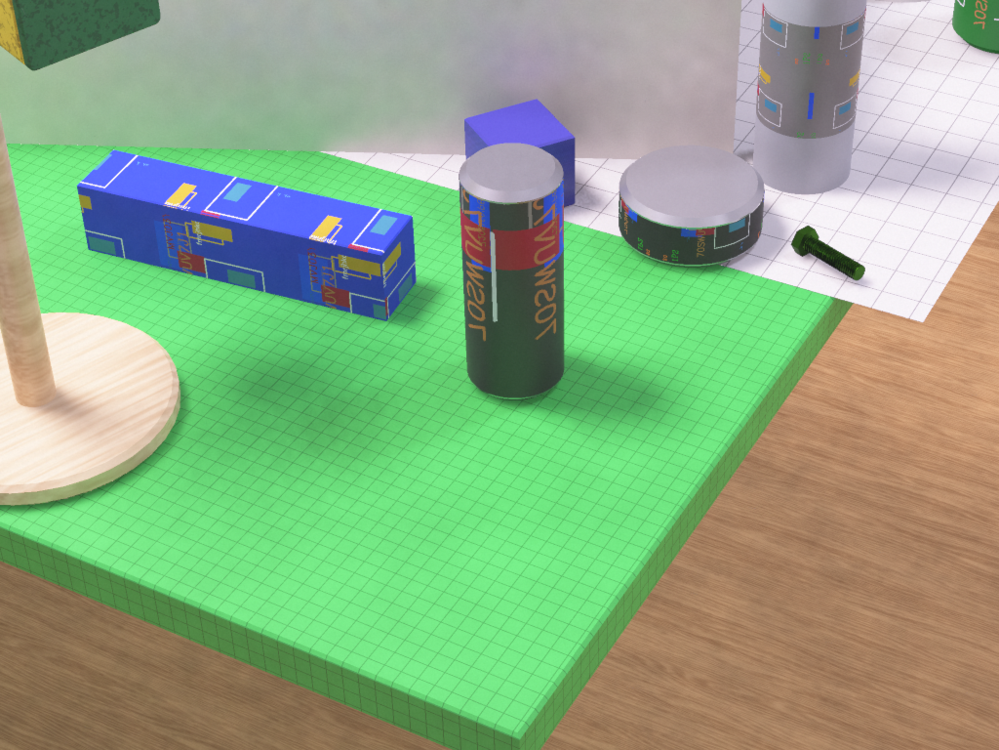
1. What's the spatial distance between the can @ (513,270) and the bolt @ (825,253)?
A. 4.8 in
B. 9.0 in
B
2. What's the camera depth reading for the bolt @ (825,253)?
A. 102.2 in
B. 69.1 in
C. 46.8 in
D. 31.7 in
C
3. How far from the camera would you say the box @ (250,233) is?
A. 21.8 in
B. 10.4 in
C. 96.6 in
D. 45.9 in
D
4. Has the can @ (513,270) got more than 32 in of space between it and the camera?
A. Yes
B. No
A
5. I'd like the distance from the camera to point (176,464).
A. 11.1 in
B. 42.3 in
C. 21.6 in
B
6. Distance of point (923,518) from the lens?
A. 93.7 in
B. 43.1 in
A
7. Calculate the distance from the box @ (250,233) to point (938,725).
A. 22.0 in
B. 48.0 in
B
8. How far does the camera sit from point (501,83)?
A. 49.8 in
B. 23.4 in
A
